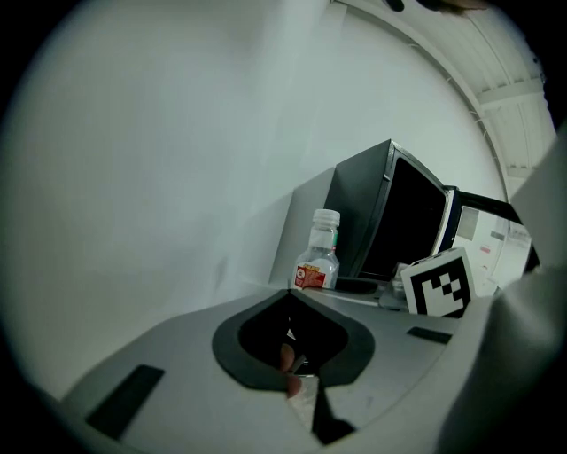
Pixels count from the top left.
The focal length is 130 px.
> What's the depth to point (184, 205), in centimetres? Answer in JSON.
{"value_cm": 46.4}
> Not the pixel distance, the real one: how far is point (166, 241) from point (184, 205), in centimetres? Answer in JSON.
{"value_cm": 19.6}
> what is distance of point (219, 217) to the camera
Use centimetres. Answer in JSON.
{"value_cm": 50.5}
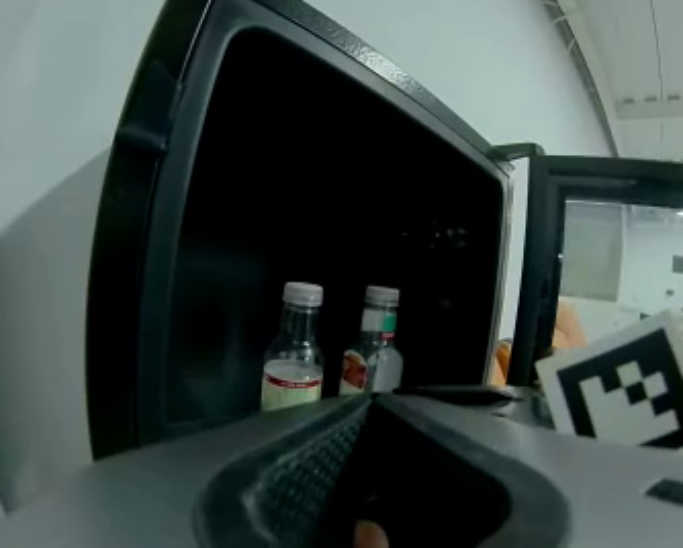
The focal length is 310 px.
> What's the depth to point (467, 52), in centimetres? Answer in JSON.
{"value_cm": 82.0}
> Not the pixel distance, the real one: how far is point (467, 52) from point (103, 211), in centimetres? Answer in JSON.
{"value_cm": 112.8}
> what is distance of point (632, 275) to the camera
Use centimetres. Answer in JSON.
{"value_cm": 25.6}
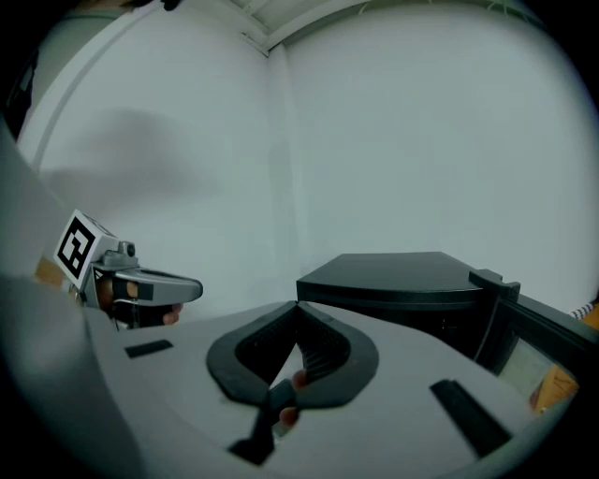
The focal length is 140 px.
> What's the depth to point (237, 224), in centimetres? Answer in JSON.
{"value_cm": 56.1}
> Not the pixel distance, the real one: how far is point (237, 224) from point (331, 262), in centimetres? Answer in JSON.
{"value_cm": 40.4}
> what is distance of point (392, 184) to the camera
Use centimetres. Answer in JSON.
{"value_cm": 45.4}
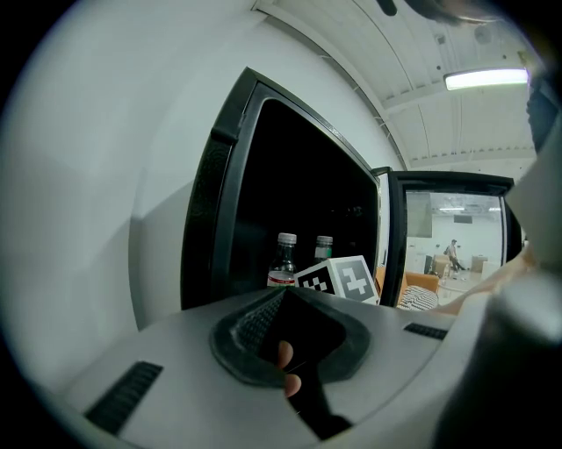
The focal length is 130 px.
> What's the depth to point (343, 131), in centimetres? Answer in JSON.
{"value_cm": 85.4}
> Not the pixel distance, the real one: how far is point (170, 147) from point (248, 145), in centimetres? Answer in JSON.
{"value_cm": 41.9}
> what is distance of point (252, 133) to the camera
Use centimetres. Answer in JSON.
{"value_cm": 10.3}
